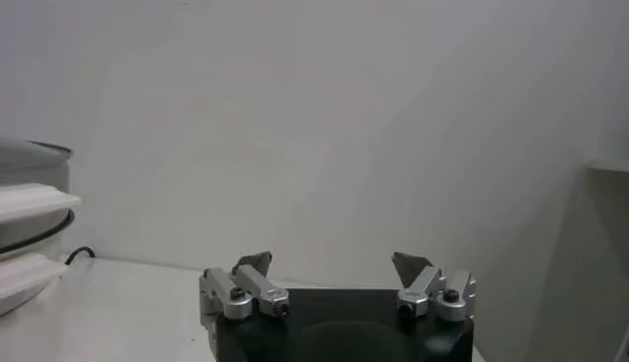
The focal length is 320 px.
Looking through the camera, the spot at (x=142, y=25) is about 53.4 cm away.
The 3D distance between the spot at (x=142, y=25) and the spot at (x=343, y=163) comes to 40.8 cm.
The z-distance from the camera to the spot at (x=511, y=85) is 52.2 cm.
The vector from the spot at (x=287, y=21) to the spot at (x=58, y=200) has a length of 41.6 cm.
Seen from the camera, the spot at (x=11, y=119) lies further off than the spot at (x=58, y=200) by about 30.8 cm.
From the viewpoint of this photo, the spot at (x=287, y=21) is 52.2 cm away.
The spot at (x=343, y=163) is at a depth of 54.9 cm.
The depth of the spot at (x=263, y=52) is 53.0 cm.
